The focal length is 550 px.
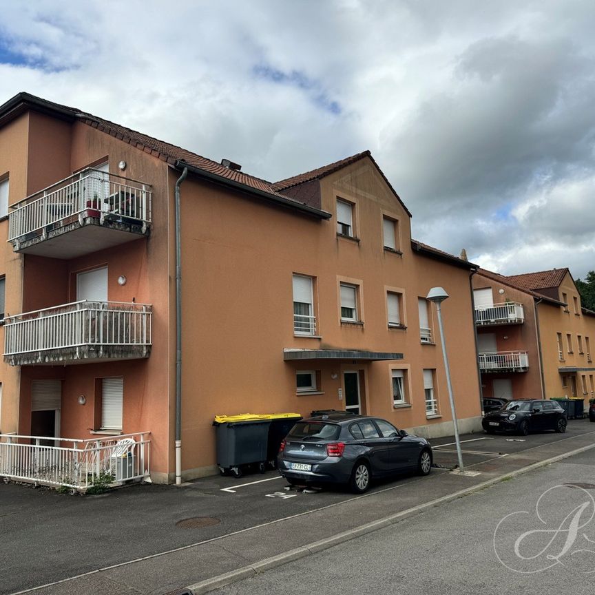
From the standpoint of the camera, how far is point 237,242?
13.7 m

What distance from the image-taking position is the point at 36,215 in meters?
13.3

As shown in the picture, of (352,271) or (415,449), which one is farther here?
(352,271)

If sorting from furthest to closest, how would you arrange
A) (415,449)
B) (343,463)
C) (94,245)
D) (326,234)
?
(326,234), (94,245), (415,449), (343,463)

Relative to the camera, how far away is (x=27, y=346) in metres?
12.7

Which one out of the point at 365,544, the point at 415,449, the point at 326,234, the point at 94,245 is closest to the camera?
the point at 365,544

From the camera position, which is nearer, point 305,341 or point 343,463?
point 343,463

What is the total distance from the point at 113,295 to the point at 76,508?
5.52m

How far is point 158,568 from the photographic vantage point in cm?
596

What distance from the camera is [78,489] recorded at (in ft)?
33.9

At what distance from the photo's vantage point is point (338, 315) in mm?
16734

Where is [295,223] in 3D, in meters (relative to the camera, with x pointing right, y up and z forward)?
(-0.07, 2.11, 15.66)

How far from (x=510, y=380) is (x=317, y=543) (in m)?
28.7

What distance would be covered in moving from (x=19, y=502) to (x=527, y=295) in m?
29.5

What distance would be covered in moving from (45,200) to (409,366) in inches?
498

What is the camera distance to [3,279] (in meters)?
15.3

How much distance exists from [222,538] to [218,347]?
20.1ft

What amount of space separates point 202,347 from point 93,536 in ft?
17.9

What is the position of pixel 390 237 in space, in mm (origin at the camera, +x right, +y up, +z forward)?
(3379, 2157, 19859)

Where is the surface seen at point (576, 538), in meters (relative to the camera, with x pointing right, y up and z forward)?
(3.32, -2.87, 6.52)

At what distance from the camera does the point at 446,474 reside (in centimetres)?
1153

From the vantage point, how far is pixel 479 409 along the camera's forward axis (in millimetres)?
22906
